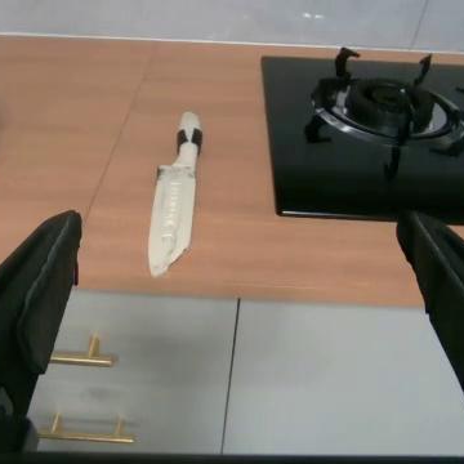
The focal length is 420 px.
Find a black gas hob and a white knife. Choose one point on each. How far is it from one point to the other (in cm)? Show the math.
Black gas hob: pixel (419, 129), depth ≈ 52.0 cm
White knife: pixel (173, 197), depth ≈ 39.4 cm
Difference across the image ≈ 31.0 cm
Depth difference = 52.0 - 39.4 = 12.6 cm
Total distance = sqrt(difference across the image^2 + depth difference^2) = sqrt(31.0^2 + 12.6^2) = 33.5 cm
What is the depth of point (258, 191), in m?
0.428
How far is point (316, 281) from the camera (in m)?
0.362
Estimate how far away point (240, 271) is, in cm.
36.4
